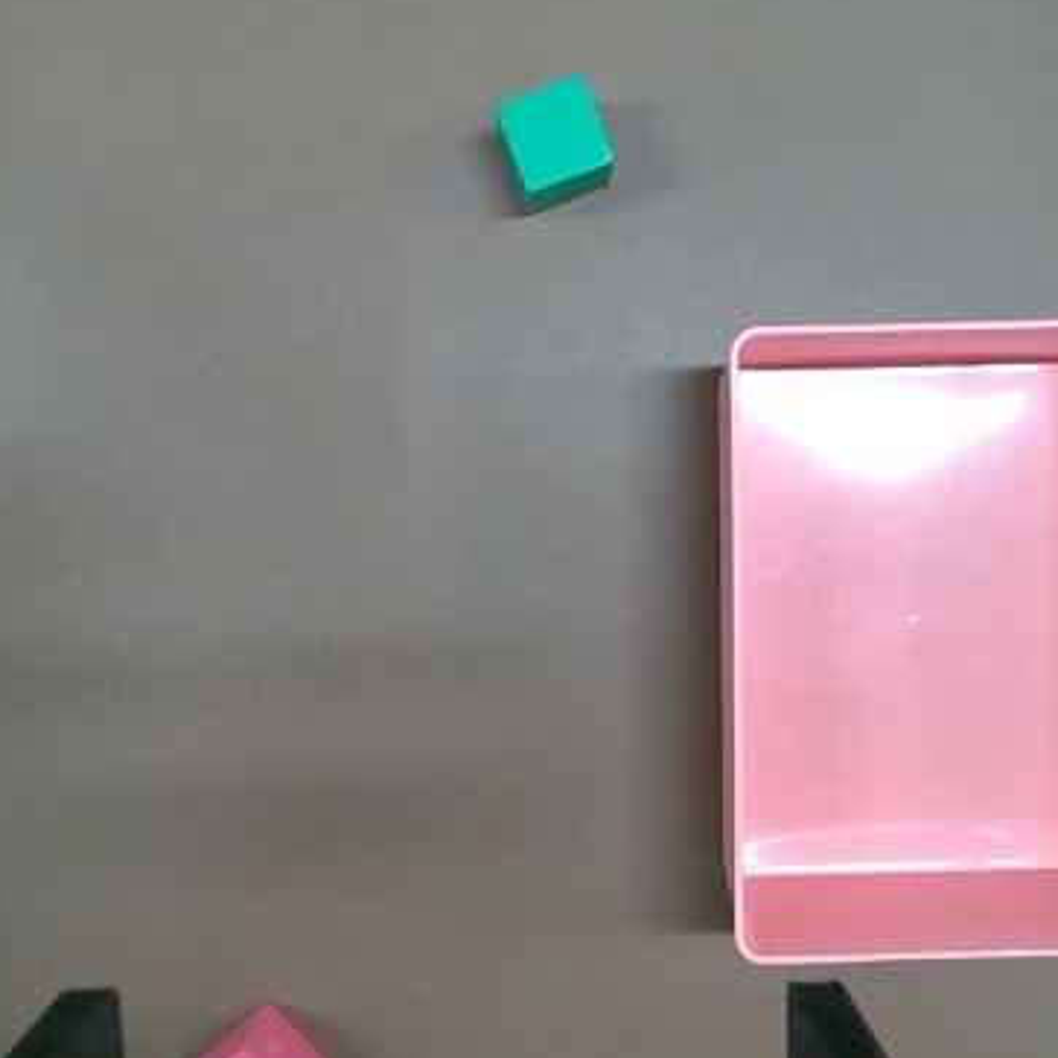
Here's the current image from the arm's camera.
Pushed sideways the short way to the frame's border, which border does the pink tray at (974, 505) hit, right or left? right
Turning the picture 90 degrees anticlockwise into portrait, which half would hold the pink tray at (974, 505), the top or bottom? top
